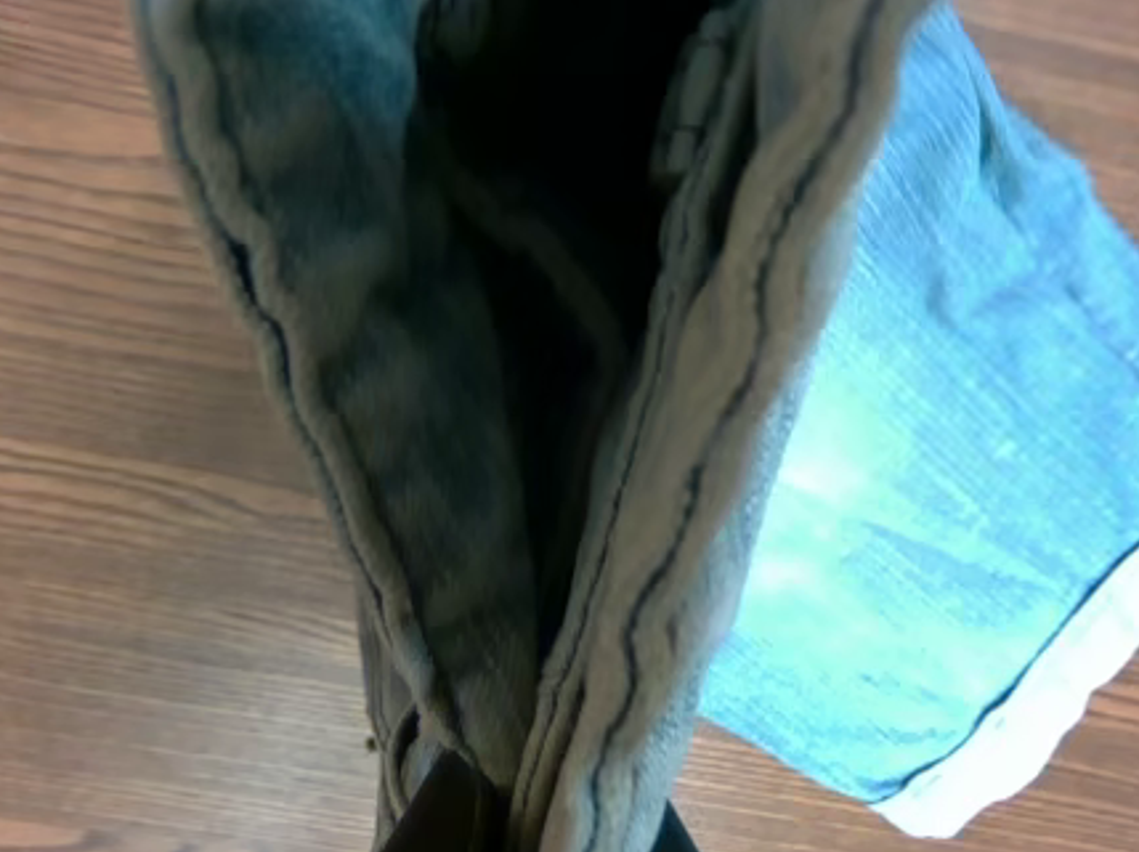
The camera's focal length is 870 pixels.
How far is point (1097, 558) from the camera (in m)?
0.35
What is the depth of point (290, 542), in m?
0.34
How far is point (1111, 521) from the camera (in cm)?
34.3
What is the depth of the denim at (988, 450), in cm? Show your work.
True size ≈ 24.7 cm
Edge pixels: (802, 768), (1119, 228)
Apparent size = sqrt((1119 - 802)^2 + (768 - 228)^2) = 626 px
Depth = focal length * true size / apparent size = 870 * 24.7 / 626 = 34.3 cm
